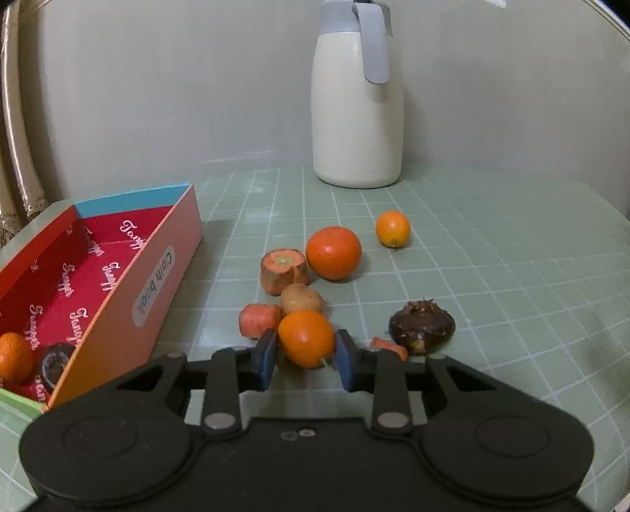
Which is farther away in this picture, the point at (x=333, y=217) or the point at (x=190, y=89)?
the point at (x=190, y=89)
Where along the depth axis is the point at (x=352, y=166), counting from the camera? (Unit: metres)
0.362 metres
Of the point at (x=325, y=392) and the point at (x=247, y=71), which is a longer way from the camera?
the point at (x=247, y=71)
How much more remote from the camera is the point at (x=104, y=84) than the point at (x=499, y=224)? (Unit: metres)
0.092 metres
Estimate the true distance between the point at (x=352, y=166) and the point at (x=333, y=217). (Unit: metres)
0.093 metres
